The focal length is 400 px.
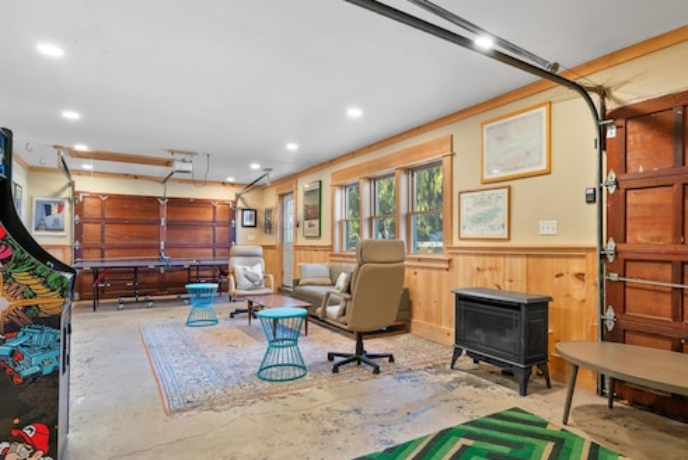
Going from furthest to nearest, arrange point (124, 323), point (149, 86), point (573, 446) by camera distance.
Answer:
point (124, 323), point (149, 86), point (573, 446)

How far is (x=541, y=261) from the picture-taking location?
3.38 m

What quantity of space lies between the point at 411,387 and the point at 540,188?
2.03 m

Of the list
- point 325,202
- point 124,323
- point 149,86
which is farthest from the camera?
point 325,202

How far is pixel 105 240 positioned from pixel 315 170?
15.6 feet

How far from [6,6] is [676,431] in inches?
188

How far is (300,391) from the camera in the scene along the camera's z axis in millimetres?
3079

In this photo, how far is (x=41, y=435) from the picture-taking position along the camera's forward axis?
1.90 m

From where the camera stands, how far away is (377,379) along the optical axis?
10.9 feet

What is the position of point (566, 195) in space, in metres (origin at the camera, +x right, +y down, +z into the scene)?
(1.86, -0.28, 3.19)

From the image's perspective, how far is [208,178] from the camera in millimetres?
9415

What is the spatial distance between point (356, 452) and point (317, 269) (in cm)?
441

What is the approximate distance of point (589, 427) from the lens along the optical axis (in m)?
2.33

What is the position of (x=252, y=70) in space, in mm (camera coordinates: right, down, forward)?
(-740, -1318, 3474)

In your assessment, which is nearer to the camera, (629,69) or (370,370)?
(629,69)

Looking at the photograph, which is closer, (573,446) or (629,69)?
(573,446)

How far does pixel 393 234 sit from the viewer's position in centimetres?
559

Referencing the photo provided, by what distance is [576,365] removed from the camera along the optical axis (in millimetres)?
2288

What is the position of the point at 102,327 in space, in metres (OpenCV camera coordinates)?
(-3.28, 1.35, 5.82)

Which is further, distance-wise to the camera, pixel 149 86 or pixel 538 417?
pixel 149 86

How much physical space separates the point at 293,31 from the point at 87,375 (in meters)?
3.32

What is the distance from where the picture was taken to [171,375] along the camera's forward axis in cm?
358

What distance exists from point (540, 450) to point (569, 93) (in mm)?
2691
